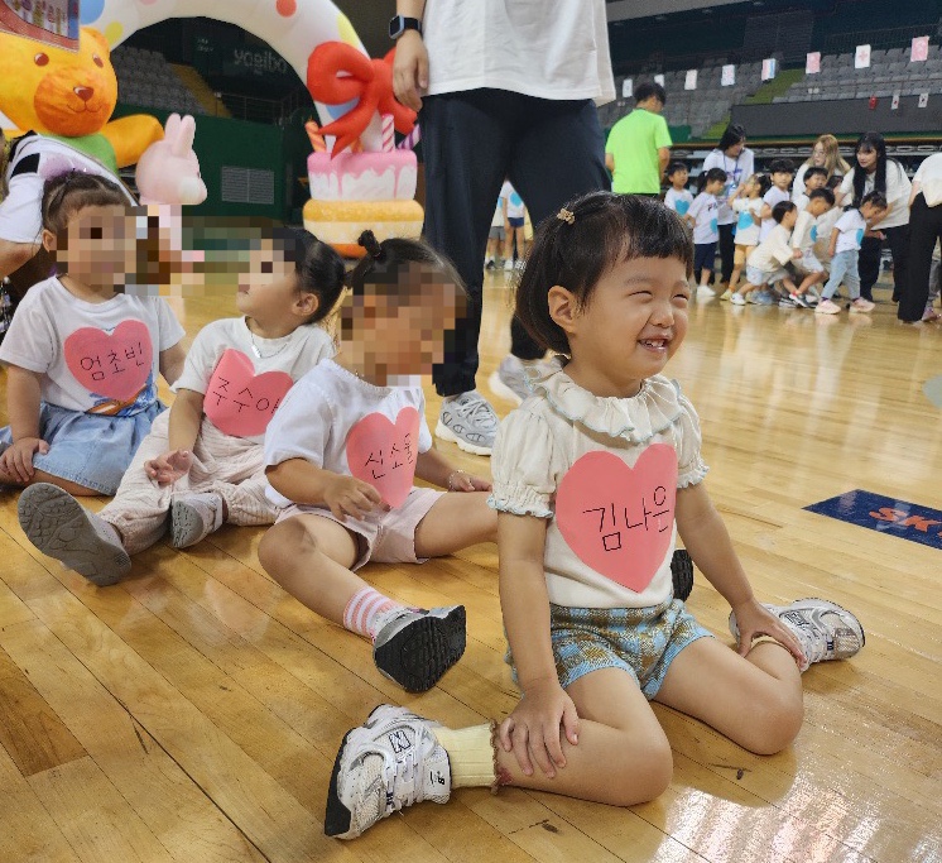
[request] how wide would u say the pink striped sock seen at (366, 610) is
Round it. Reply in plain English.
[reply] Something like 5 cm.
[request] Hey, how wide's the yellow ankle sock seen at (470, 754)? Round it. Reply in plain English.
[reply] 6 cm wide.
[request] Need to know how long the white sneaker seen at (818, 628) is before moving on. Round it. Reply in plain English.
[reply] Somewhere around 15 cm.
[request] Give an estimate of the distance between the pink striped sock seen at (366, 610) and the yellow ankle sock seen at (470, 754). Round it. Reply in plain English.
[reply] About 30 cm apart.
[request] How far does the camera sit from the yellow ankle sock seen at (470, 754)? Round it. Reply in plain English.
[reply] 127 cm from the camera.
